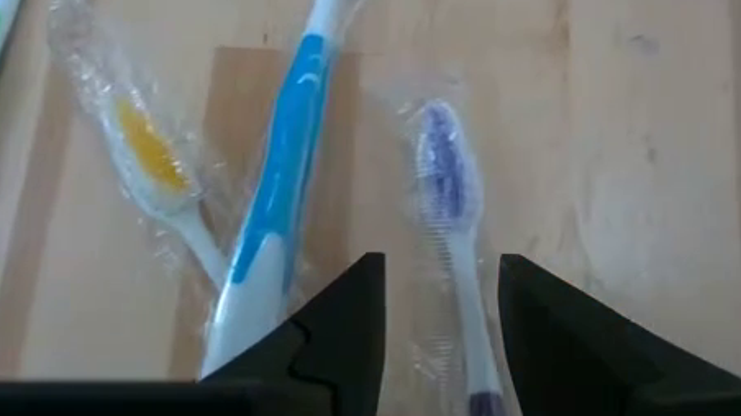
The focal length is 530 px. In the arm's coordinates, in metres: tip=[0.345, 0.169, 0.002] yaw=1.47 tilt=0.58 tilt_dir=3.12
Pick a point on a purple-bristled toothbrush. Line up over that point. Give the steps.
Purple-bristled toothbrush: pixel (445, 162)
Where the gripper would land: (440, 276)
Offset right in the picture ≈ 0.002 m
Offset up in the picture ≈ 0.027 m
Picture right, in the arm's axes = (cos(yaw), sin(yaw)) = (cos(1.47), sin(1.47)) = (0.101, 0.995)
Picture up, in the arm's axes = (-sin(yaw), cos(yaw)) = (-0.995, 0.101)
Move = offset right · picture right + offset up · picture up = 0.002 · (0.101, 0.995) + 0.027 · (-0.995, 0.101) = (-0.027, 0.005) m
Target = tip + move = (0.345, 0.169) + (-0.027, 0.005) = (0.318, 0.174) m
Distance to move = √((-0.027)² + 0.005²) = 0.027 m
Lined up to begin with (within 0.02 m)? 0.027 ≥ 0.02, so no
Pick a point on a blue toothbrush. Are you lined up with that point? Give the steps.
Blue toothbrush: pixel (248, 313)
Where the gripper would land: (440, 276)
Offset right in the picture ≈ -0.041 m
Offset up in the picture ≈ -0.008 m
Picture right, in the arm's axes = (cos(yaw), sin(yaw)) = (cos(1.47), sin(1.47)) = (0.101, 0.995)
Picture up, in the arm's axes = (-sin(yaw), cos(yaw)) = (-0.995, 0.101)
Move = offset right · picture right + offset up · picture up = -0.041 · (0.101, 0.995) + (-0.008) · (-0.995, 0.101) = (0.004, -0.042) m
Target = tip + move = (0.345, 0.169) + (0.004, -0.042) = (0.349, 0.127) m
Distance to move = √(0.004² + (-0.042)²) = 0.042 m
Lined up (within 0.02 m)? 0.042 ≥ 0.02, so no
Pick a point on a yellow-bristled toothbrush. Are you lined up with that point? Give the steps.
Yellow-bristled toothbrush: pixel (153, 164)
Where the gripper would land: (440, 276)
Offset right in the picture ≈ -0.069 m
Offset up in the picture ≈ 0.027 m
Picture right, in the arm's axes = (cos(yaw), sin(yaw)) = (cos(1.47), sin(1.47)) = (0.101, 0.995)
Picture up, in the arm's axes = (-sin(yaw), cos(yaw)) = (-0.995, 0.101)
Move = offset right · picture right + offset up · picture up = -0.069 · (0.101, 0.995) + 0.027 · (-0.995, 0.101) = (-0.034, -0.066) m
Target = tip + move = (0.345, 0.169) + (-0.034, -0.066) = (0.311, 0.103) m
Distance to move = √((-0.034)² + (-0.066)²) = 0.074 m
Lined up (within 0.02 m)? 0.074 ≥ 0.02, so no
